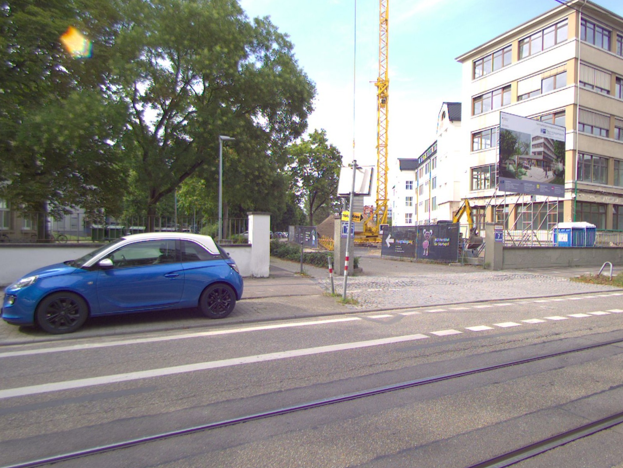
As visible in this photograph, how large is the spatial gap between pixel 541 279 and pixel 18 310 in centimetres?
1434

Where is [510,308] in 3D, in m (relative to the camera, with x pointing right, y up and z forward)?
(4.12, -1.48, 8.12)

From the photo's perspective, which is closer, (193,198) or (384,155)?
(193,198)

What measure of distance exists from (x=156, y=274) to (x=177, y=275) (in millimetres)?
319

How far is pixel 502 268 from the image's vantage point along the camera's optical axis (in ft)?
54.5

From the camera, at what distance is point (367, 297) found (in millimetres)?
9463

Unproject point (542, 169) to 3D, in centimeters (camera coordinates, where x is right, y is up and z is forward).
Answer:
(1142, 308, 1932)

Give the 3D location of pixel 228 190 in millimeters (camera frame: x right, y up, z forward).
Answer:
(-5756, 2964, 29268)

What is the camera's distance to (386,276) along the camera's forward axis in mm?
13127

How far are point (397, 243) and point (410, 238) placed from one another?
4.07ft

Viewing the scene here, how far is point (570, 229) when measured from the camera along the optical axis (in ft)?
70.3

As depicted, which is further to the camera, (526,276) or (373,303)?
(526,276)

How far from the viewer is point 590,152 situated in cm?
3508

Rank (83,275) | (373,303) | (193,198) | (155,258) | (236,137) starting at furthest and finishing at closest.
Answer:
(193,198) > (236,137) > (373,303) > (155,258) > (83,275)

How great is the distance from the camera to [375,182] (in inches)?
1656

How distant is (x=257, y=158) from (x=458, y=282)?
1028 cm

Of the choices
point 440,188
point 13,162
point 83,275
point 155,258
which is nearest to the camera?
point 83,275

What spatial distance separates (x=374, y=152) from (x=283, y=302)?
35511 millimetres

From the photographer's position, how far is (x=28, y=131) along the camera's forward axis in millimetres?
16082

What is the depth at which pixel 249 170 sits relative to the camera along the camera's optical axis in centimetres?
1833

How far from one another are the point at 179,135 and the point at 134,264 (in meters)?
12.7

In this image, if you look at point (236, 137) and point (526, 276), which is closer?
point (526, 276)

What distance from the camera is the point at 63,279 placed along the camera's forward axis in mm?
6481
